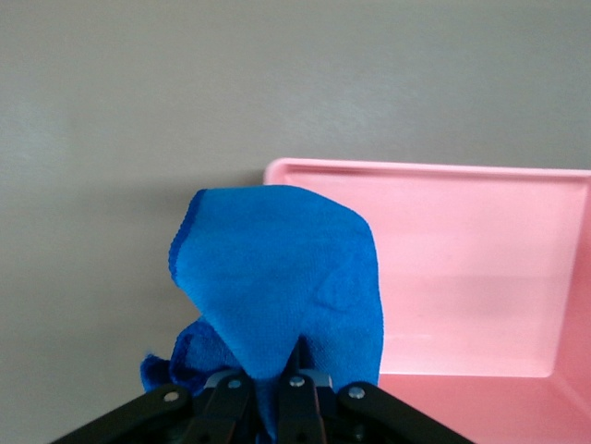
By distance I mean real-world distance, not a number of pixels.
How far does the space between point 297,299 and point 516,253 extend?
31.4cm

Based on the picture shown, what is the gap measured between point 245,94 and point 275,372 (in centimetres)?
27.5

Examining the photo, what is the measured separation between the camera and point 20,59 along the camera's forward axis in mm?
326

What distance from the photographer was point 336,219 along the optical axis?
6.88 inches

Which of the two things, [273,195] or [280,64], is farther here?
[280,64]

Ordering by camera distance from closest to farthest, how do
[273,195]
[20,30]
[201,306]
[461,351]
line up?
1. [201,306]
2. [273,195]
3. [20,30]
4. [461,351]

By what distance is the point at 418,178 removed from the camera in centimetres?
34.6

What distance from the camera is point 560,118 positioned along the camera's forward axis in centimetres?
33.9

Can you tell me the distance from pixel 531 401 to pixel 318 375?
35.1 cm

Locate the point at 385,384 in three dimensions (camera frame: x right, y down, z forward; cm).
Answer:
(9.2, 16.9, 37.4)

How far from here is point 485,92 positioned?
1.097 feet

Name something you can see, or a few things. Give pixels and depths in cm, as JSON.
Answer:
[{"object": "bin", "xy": [463, 269], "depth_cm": 36.5}, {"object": "cloth", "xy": [287, 277], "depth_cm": 14.7}]

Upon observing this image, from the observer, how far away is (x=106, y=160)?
34.3 centimetres

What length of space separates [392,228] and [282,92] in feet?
0.557

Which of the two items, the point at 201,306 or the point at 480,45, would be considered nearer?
the point at 201,306

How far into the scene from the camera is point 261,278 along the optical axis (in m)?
0.146

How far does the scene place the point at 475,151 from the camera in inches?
13.56

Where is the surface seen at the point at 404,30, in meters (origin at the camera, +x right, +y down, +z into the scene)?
(0.097, -0.176, 0.324)
